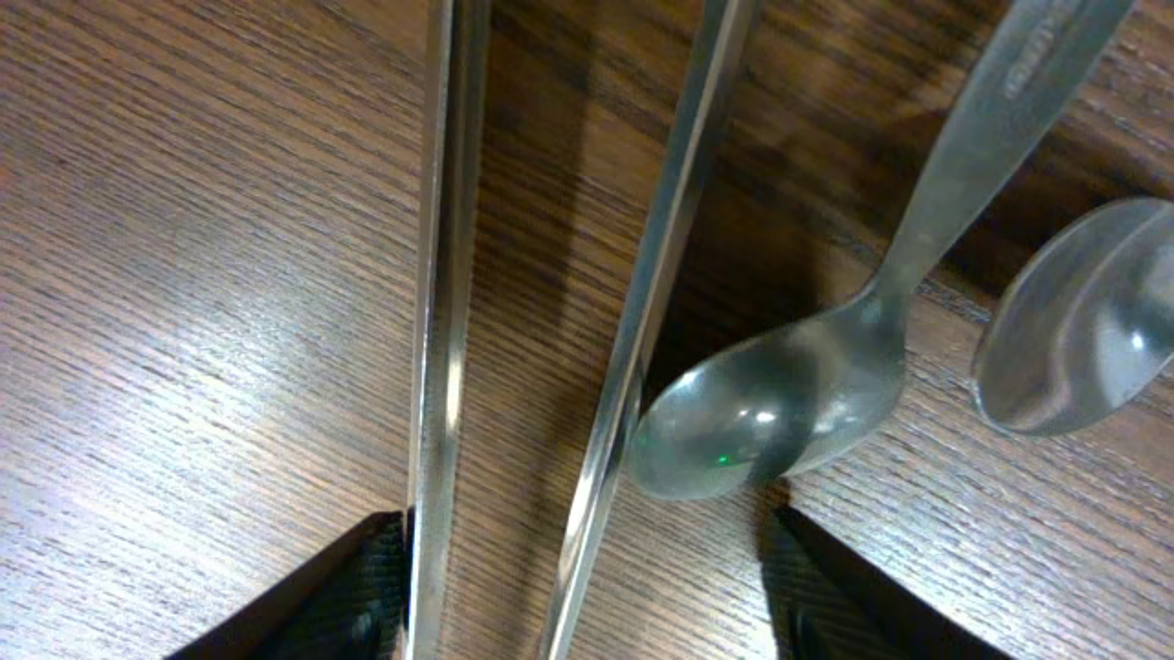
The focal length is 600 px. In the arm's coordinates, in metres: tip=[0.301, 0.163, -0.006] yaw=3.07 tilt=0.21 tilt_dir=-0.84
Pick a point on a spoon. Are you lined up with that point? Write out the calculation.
Spoon: at (1077, 340)
Where the gripper would land: (587, 521)
Gap right in the image ~ 0.060 m
Gap up in the image ~ 0.039 m
Image right, in the arm's axes = (cos(yaw), sin(yaw)) = (cos(3.07), sin(3.07)) = (-0.997, 0.072)
Image up, in the arm's axes = (-sin(yaw), cos(yaw)) = (-0.072, -0.997)
Move = gap right * image right + gap up * image up = 0.060 * (-0.997, 0.072) + 0.039 * (-0.072, -0.997) = (-0.063, -0.035) m
New position = tip + move = (0.301, 0.163) + (-0.063, -0.035) = (0.238, 0.128) m
Distance to move = sqrt((-0.063)**2 + (-0.035)**2) = 0.072 m
Lined up (within 0.02 m)? 0.072 >= 0.02, so no
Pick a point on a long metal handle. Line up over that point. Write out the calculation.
Long metal handle: at (430, 494)
Where the gripper would land: (587, 521)
Gap right in the image ~ -0.027 m
Gap up in the image ~ 0.003 m
Image right, in the arm's axes = (cos(yaw), sin(yaw)) = (cos(3.07), sin(3.07)) = (-0.997, 0.072)
Image up, in the arm's axes = (-sin(yaw), cos(yaw)) = (-0.072, -0.997)
Move = gap right * image right + gap up * image up = -0.027 * (-0.997, 0.072) + 0.003 * (-0.072, -0.997) = (0.027, -0.005) m
New position = tip + move = (0.301, 0.163) + (0.027, -0.005) = (0.328, 0.158) m
Distance to move = sqrt(0.027**2 + (-0.005)**2) = 0.027 m
Lined up before moving (within 0.02 m)? 0.027 >= 0.02, so no
